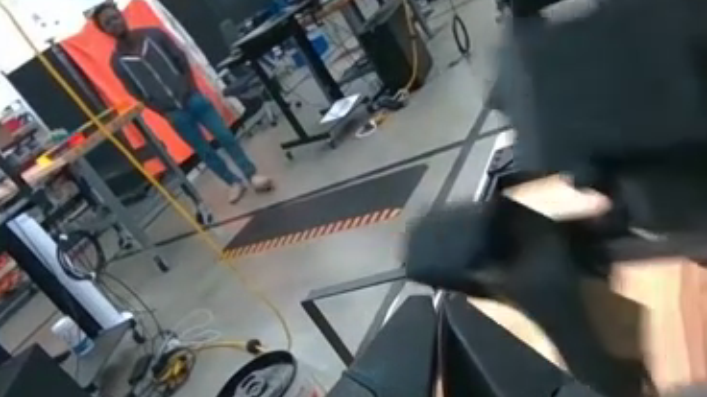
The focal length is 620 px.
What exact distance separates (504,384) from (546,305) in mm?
117

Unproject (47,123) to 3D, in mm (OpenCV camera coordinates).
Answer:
(-2178, -532, 4527)

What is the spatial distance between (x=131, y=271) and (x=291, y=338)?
2458mm

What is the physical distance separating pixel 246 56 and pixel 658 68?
4.851 meters

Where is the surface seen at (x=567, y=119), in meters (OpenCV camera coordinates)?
(0.047, -0.017, 0.133)

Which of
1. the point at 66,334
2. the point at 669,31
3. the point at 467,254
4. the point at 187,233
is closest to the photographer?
the point at 669,31

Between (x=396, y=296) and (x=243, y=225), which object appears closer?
(x=396, y=296)

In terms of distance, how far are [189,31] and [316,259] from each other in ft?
9.647

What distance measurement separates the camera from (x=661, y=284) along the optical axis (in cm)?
51.5

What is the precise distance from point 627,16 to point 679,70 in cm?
1.5

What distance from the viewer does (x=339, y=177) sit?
4.014 m

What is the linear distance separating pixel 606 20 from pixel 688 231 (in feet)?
0.239

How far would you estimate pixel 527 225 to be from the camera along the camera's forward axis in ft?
0.651

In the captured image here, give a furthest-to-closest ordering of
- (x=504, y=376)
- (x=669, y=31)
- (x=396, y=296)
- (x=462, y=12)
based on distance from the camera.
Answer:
1. (x=462, y=12)
2. (x=396, y=296)
3. (x=669, y=31)
4. (x=504, y=376)

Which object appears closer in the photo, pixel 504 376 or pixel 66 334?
pixel 504 376

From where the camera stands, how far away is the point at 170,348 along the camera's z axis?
10.411 feet

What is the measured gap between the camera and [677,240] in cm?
16.9

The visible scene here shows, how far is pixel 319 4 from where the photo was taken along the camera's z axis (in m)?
4.769

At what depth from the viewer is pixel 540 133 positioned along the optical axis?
0.141 metres

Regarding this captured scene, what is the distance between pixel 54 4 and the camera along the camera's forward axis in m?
5.079

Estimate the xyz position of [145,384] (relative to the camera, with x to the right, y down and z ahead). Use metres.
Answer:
(-0.990, 0.889, 2.979)

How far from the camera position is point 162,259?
4.538 metres

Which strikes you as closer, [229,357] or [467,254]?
[467,254]
